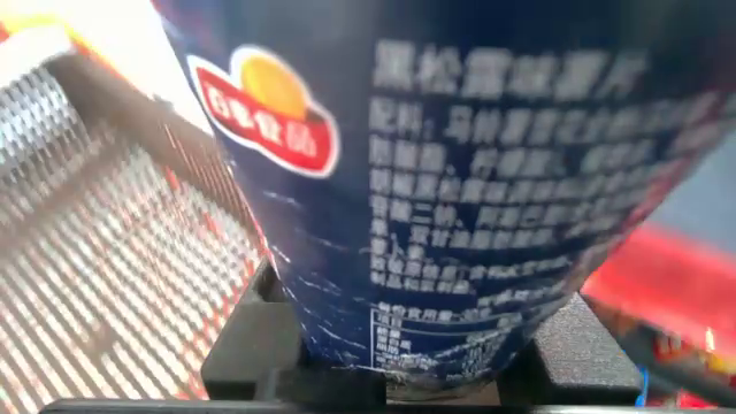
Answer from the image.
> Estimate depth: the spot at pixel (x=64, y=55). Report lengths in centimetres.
40 centimetres.
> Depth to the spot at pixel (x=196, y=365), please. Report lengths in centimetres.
30 centimetres.
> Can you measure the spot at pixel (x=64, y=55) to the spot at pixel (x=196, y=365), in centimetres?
36 centimetres.
